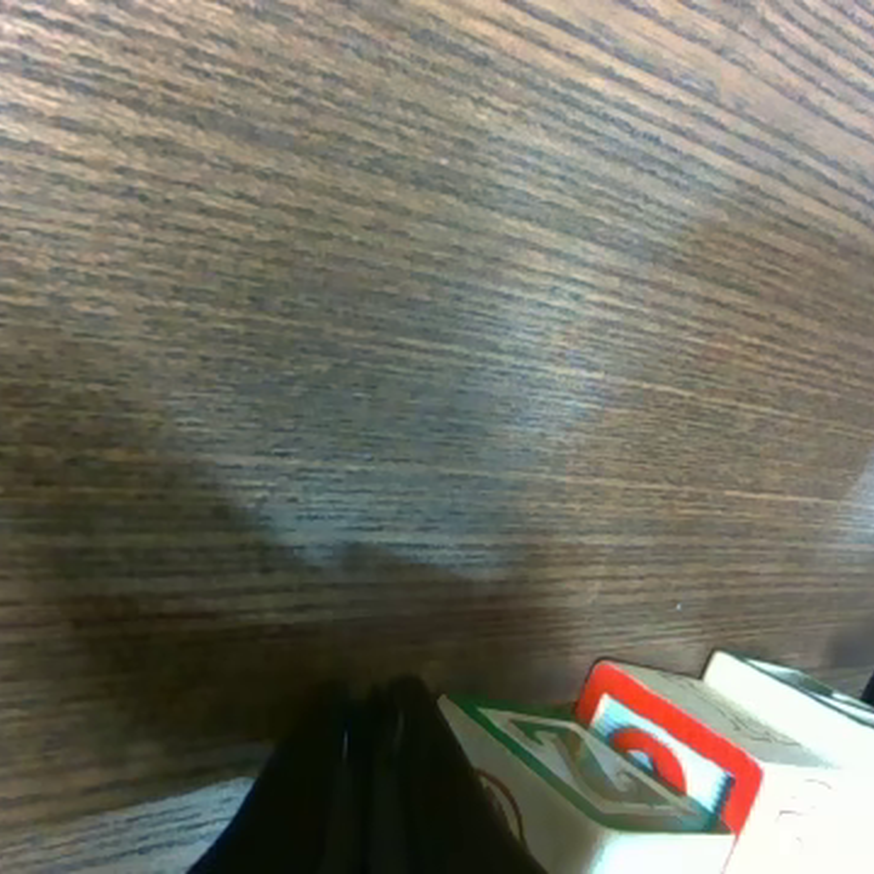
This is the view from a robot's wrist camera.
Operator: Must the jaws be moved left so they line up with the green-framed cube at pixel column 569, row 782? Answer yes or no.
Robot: no
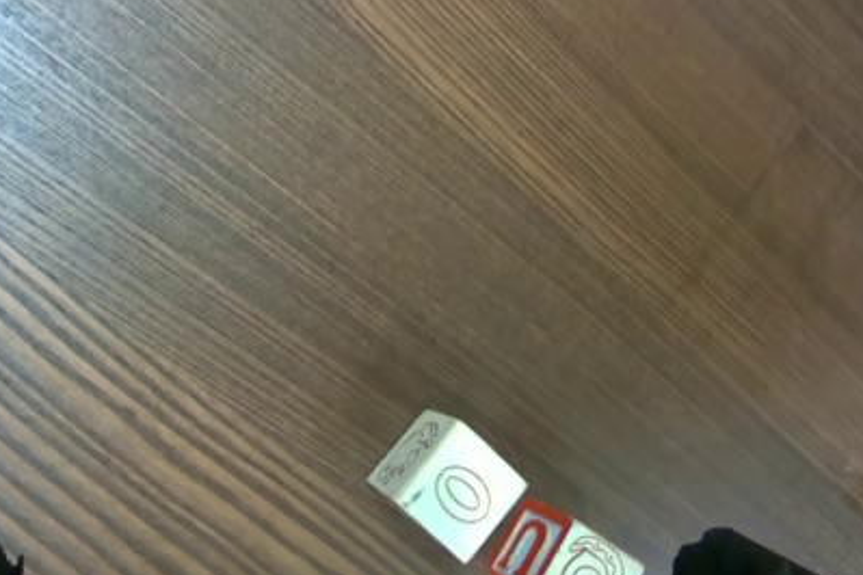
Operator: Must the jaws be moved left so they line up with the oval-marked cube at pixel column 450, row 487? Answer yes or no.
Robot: no
